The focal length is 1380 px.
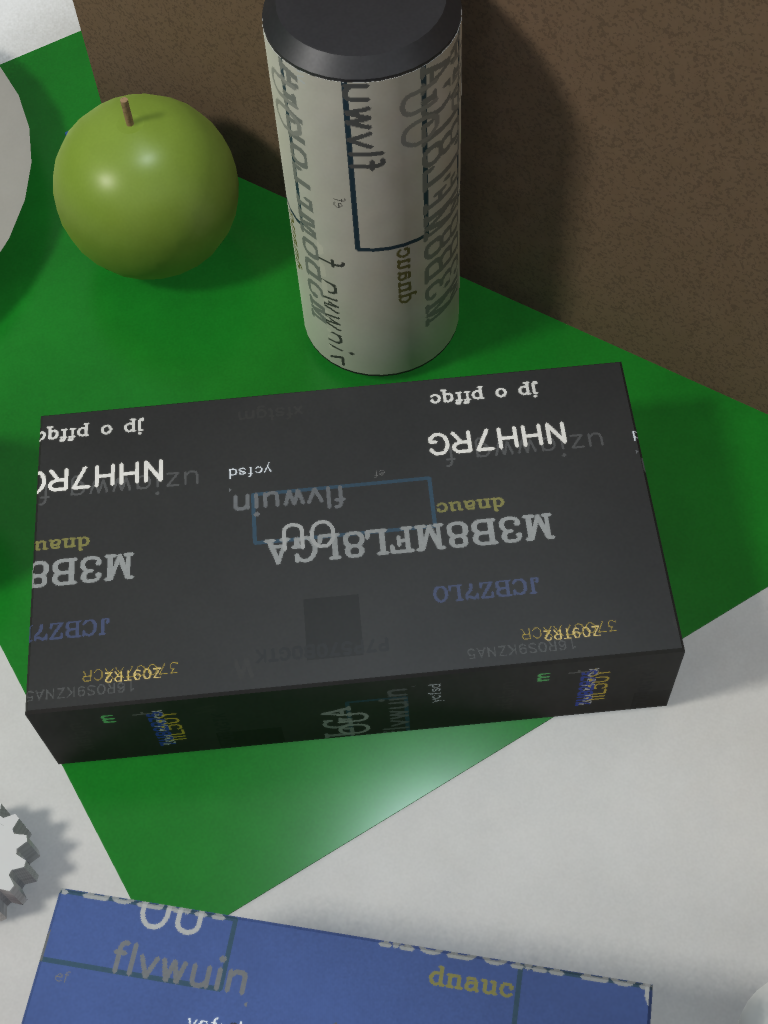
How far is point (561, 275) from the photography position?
0.453 m

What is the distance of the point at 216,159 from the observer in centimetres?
45.7

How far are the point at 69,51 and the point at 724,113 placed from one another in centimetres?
29.8

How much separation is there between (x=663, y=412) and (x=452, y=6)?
0.154 m

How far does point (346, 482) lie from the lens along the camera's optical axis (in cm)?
39.7

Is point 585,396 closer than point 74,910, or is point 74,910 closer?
point 74,910

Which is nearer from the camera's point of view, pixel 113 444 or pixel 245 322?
pixel 113 444

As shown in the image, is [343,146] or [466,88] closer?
[343,146]

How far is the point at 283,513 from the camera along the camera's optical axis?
0.392 m

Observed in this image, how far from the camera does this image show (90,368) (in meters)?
0.470

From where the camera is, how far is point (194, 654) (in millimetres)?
371

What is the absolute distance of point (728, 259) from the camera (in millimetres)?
405

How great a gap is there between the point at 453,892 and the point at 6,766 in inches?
5.25

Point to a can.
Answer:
(371,172)

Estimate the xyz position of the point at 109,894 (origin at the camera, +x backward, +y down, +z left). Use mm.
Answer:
(-377, 105, 75)

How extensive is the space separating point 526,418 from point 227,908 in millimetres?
163

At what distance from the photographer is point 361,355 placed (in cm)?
45.0

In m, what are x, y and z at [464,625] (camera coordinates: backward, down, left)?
(-0.372, 0.031, -0.022)
